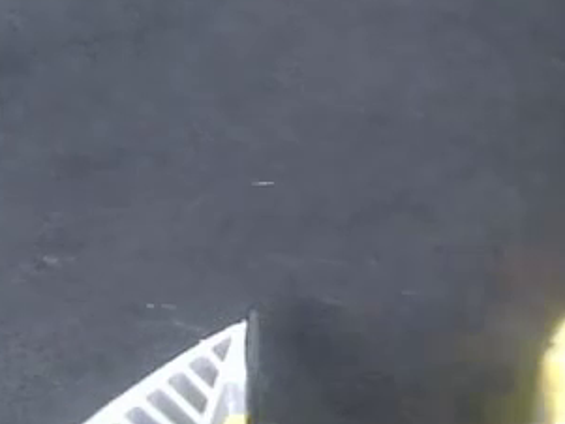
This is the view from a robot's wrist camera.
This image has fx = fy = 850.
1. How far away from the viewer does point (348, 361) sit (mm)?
136 mm
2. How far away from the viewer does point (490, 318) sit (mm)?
137 mm
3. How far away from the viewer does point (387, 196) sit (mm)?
132 mm
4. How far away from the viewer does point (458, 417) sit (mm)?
140 mm
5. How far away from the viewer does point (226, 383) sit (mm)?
110 mm
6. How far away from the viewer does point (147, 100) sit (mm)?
129 mm
